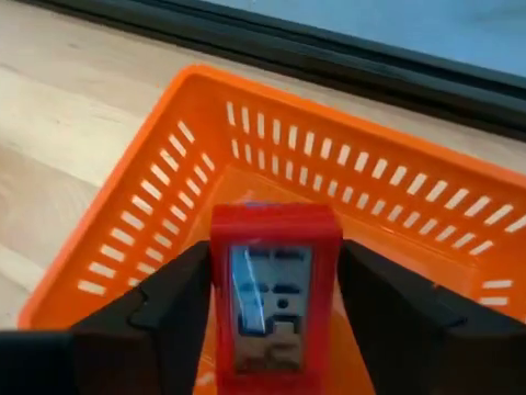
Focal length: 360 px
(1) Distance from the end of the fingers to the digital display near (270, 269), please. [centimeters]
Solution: 1.7 cm
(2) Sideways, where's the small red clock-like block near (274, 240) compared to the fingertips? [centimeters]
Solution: 0.3 cm to the left
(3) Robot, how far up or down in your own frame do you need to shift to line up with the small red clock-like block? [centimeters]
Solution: 1.3 cm up
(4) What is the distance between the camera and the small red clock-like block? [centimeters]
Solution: 9.0 cm
